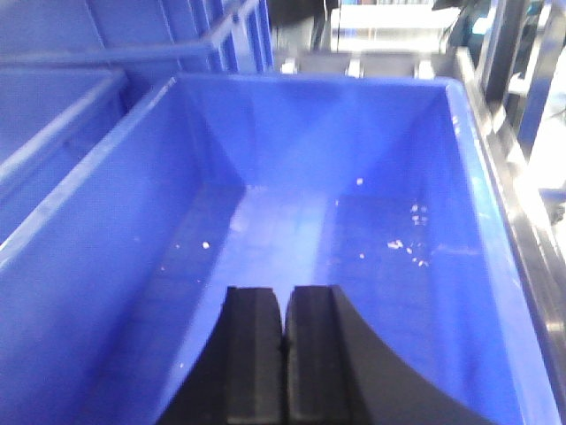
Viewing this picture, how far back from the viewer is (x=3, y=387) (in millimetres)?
308

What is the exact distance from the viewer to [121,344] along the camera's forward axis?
1.449ft

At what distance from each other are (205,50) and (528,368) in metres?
0.485

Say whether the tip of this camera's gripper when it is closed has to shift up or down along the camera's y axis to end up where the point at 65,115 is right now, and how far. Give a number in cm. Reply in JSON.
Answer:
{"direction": "up", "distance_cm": 11.9}

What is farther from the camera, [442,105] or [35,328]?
[442,105]

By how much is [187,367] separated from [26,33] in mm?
485

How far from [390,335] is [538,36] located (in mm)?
651

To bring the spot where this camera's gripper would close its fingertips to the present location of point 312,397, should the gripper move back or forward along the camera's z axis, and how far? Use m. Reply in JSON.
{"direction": "back", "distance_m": 0.041}

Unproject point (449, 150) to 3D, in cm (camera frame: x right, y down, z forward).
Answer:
(16.3, -4.8, 43.5)

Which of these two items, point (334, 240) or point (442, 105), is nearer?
point (442, 105)

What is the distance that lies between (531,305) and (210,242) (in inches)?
14.43

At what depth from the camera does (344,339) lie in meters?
0.090

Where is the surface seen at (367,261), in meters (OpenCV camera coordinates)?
(0.097, 0.074, 0.515)

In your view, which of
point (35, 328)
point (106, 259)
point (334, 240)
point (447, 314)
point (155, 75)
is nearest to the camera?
point (35, 328)

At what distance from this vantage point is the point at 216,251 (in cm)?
53.8

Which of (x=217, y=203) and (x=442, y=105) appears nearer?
(x=442, y=105)

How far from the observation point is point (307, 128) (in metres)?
0.569

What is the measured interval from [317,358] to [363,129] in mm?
491

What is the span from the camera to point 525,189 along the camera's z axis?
0.633m

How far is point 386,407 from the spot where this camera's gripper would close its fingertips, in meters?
0.052

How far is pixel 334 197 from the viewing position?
61.2 cm

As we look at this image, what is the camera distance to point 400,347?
425mm

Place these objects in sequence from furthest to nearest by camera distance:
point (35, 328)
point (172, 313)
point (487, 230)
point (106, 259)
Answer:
1. point (172, 313)
2. point (106, 259)
3. point (35, 328)
4. point (487, 230)

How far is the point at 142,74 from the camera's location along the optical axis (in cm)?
58.7

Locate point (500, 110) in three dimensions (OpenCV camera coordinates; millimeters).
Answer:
(403, -164, 827)

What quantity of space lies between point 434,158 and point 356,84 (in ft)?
0.414

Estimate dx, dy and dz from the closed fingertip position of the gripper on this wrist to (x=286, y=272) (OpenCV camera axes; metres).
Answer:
(0.002, 0.056, 0.387)
